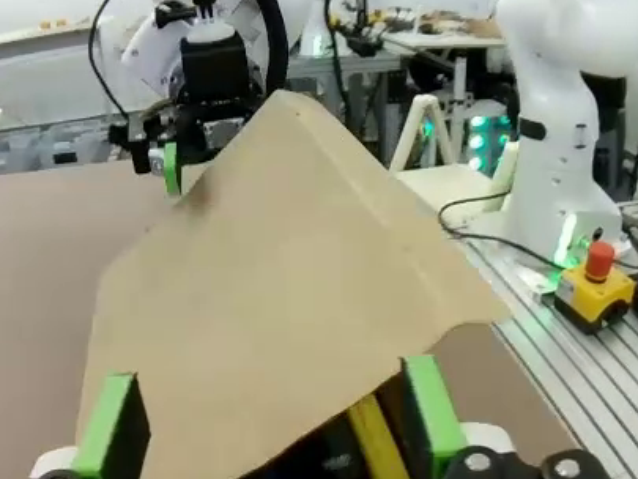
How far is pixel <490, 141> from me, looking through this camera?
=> That's 259 centimetres.
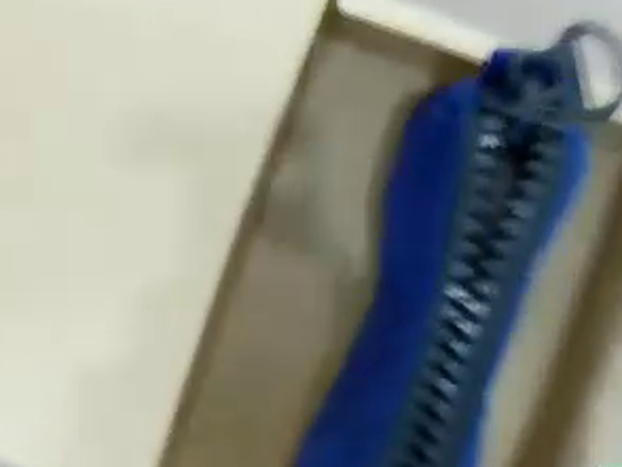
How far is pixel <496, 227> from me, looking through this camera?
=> That's 27 centimetres.
